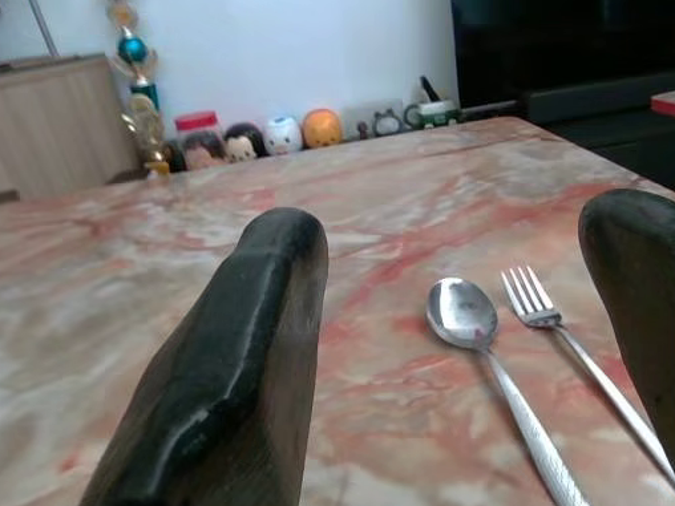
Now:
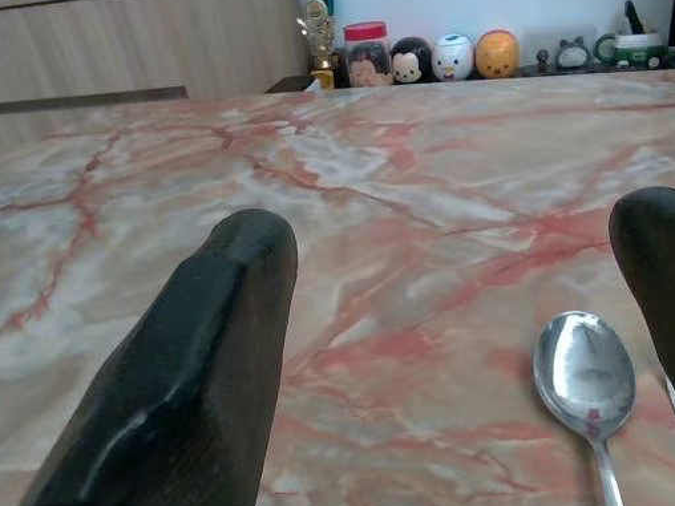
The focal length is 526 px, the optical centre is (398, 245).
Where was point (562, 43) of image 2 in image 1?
[376, 115]
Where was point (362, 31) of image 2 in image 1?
[192, 121]
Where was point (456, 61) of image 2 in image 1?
[287, 139]
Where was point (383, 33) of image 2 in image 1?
[214, 121]
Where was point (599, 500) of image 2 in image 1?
[491, 379]
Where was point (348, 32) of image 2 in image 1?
[179, 123]
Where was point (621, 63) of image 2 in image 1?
[427, 125]
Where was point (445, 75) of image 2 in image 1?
[279, 152]
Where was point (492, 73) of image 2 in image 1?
[321, 146]
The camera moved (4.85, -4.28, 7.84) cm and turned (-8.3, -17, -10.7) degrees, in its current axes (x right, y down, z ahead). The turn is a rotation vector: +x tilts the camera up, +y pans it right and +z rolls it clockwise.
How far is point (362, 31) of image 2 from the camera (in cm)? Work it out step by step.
In image 1: (192, 121)
Lens distortion: small
Corrected for the turn = (192, 121) rotated by (8.3, 17, 10.7) degrees = (384, 26)
Shift in x = 384 - 362 = 22 px
Pixels from centre = 384 - 398 = -14 px
Depth = (focal length × move right - pixels from centre × move ahead) / shift = (526 × 4.85 - (-14) × 7.84) / 22 = (2551.1 - (-109.76)) / 22 = 2660.86 / 22 = 120.9 cm
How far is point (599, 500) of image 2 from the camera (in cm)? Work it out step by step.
In image 1: (491, 379)
Lens distortion: small
Corrected for the turn = (491, 379) rotated by (8.3, 17, 10.7) degrees = (637, 340)
Shift in y = 340 - 500 = -160 px
Pixels from centre = 340 - 245 = 95 px
Depth = (focal length × move down - pixels from centre × move ahead) / shift = (526 × (-4.28) - 95 × 7.84) / (-160) = (-2251.28 - 744.8) / (-160) = -2996.08 / (-160) = 18.7 cm
